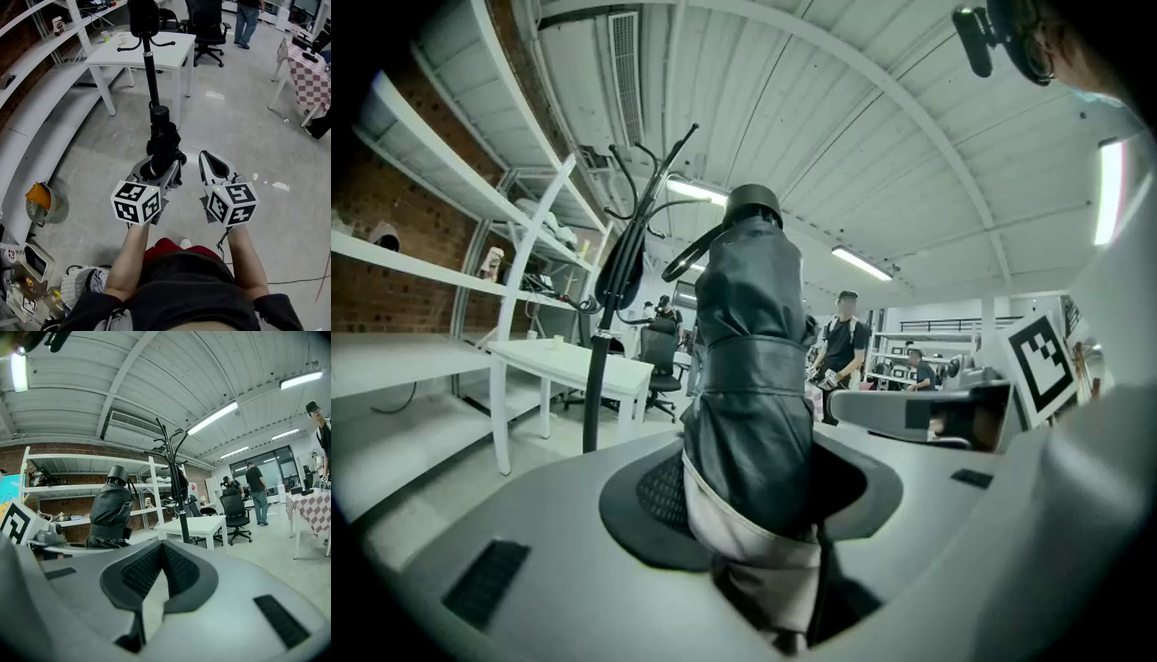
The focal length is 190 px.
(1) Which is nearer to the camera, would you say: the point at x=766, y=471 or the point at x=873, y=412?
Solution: the point at x=766, y=471
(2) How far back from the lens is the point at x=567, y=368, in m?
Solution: around 0.68 m
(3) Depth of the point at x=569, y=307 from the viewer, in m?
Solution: around 1.42 m
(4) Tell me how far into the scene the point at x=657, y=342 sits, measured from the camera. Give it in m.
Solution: around 2.32 m
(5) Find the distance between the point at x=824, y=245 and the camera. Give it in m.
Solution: around 2.86 m
